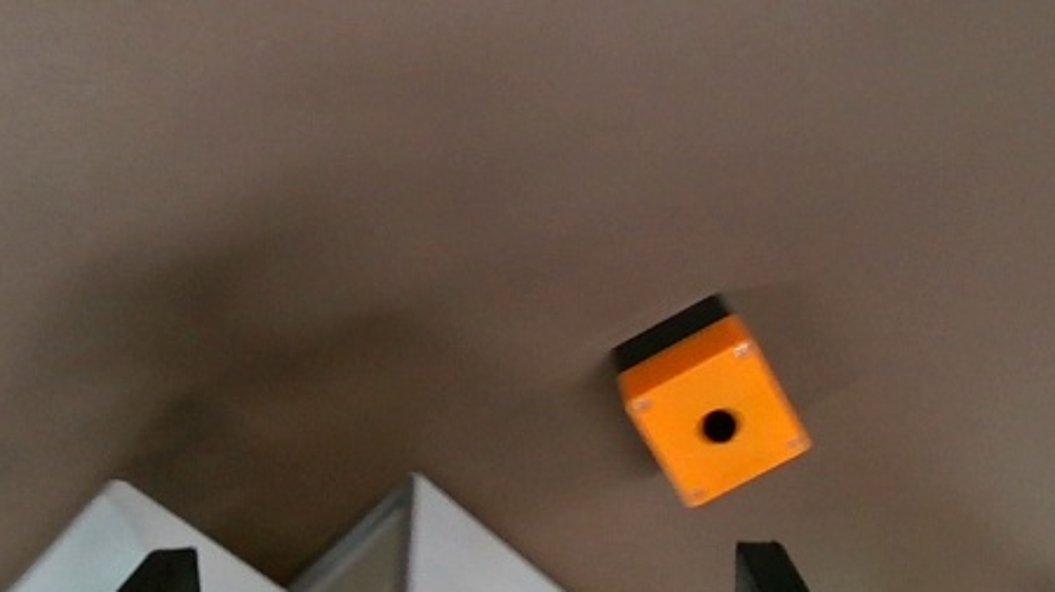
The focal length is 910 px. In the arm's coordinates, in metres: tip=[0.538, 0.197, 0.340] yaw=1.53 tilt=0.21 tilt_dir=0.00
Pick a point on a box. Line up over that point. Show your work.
Box: at (713, 419)
Spot straight below the gripper: (496, 136)
Error right in the image ≈ 0.116 m
Error up in the image ≈ -0.147 m
Image right, in the arm's axes = (cos(yaw), sin(yaw)) = (cos(1.53), sin(1.53)) = (0.041, 0.999)
Image up, in the arm's axes = (-sin(yaw), cos(yaw)) = (-0.999, 0.041)
Move = error right × image right + error up × image up = 0.116 × (0.041, 0.999) + (-0.147) × (-0.999, 0.041) = (0.152, 0.110) m
Goal = tip + move = (0.538, 0.197) + (0.152, 0.110) = (0.690, 0.307) m
Distance to move = √(0.152² + 0.110²) = 0.188 m
Already lined up (within 0.02 m)? 0.188 ≥ 0.02, so no
